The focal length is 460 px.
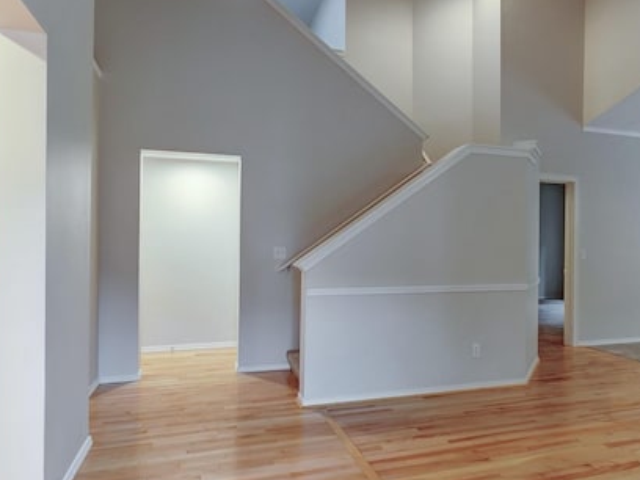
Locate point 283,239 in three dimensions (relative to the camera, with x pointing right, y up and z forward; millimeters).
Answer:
(-348, 12, 4869)

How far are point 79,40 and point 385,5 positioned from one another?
15.2 feet

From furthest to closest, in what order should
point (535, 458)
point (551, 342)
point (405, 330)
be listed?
point (551, 342), point (405, 330), point (535, 458)

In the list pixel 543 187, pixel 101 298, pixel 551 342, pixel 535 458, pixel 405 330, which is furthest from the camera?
pixel 543 187

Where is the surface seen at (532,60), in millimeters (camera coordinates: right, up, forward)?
(2590, 2189, 5288)

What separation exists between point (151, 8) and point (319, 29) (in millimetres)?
3546

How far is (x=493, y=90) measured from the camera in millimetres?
5306

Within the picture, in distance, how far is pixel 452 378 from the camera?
3.91 m

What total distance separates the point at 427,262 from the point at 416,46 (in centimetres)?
383

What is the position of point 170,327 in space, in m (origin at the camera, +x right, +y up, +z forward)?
(-1.67, -0.99, 5.67)

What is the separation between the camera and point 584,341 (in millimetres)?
5480

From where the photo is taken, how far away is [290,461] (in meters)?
2.81

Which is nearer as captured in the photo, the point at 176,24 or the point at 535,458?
the point at 535,458

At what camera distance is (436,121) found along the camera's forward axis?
19.8 ft

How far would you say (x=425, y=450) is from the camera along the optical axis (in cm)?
284

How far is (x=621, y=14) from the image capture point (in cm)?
503

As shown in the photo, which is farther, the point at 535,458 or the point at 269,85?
the point at 269,85

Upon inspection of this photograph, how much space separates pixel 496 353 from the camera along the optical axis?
400 centimetres

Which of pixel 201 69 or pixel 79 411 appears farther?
pixel 201 69

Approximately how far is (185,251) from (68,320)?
3.09 meters

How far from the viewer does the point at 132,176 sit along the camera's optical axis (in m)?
4.58

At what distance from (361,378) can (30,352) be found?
2.30 meters

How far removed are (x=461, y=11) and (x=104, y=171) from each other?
15.1ft
